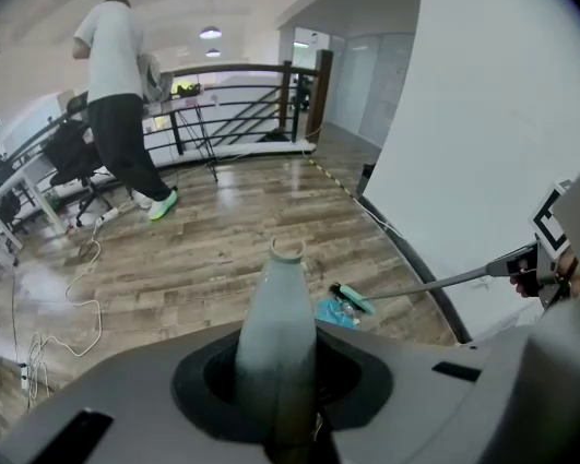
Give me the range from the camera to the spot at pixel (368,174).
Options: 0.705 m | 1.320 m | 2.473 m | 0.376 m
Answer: 1.320 m
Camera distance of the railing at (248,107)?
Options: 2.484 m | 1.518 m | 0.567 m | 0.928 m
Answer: 2.484 m
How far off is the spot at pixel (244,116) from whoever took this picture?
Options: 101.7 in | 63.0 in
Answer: 101.7 in
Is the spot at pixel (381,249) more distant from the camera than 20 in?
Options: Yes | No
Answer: Yes
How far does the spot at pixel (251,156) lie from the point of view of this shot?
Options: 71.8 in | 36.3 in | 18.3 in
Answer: 71.8 in
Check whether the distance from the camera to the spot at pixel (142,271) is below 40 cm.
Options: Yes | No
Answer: No
